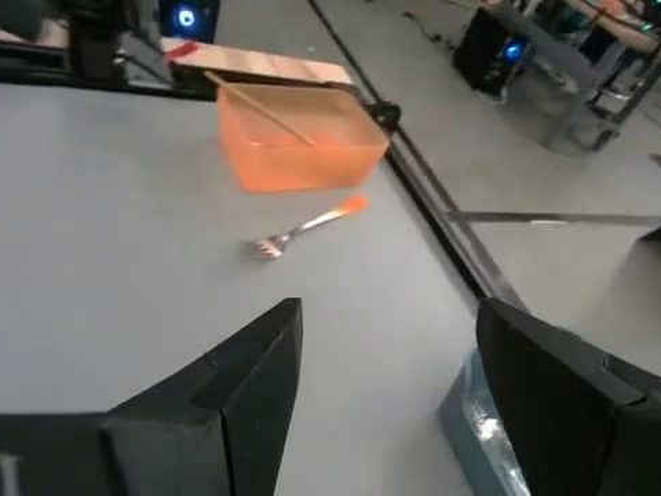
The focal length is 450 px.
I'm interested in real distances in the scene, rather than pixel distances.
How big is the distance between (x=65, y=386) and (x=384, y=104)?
1.846 ft

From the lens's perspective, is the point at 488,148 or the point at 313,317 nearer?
the point at 313,317

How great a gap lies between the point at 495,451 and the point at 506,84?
348.7 centimetres

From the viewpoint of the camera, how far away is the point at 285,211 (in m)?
0.51

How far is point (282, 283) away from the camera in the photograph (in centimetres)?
43.3

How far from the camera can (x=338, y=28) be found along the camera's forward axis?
333.1 cm

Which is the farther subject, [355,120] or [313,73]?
[313,73]

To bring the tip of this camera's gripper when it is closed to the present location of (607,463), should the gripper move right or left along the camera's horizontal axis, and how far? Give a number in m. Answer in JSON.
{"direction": "right", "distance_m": 0.022}

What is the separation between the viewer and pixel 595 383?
0.06m

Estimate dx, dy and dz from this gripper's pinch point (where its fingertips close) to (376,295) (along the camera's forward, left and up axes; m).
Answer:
(0.350, -0.031, -0.031)

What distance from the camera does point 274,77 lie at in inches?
27.83

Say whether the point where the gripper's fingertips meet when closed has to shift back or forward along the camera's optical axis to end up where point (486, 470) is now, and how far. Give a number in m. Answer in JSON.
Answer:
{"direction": "forward", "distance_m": 0.212}

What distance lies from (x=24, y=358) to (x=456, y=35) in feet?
14.80

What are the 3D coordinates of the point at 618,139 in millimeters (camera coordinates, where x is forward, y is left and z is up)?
(3561, -2419, 905)

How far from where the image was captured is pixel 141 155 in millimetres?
492

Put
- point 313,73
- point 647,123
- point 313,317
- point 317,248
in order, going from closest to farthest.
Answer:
point 313,317 < point 317,248 < point 313,73 < point 647,123

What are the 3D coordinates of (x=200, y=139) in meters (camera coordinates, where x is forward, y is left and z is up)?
(0.544, 0.155, 0.130)

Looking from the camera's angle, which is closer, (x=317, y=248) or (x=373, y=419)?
(x=373, y=419)

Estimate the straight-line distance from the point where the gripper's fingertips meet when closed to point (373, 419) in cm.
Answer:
28.3

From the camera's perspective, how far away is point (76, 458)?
0.04 m

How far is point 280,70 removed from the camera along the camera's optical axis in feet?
2.42

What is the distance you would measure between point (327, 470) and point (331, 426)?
0.03 meters

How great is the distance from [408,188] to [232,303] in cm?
31.2

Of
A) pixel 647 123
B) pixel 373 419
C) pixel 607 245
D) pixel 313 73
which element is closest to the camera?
pixel 373 419

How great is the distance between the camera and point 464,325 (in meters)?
0.46

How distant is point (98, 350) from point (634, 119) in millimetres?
5024

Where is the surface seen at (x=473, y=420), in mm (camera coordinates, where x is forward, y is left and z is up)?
(333, -109, -131)
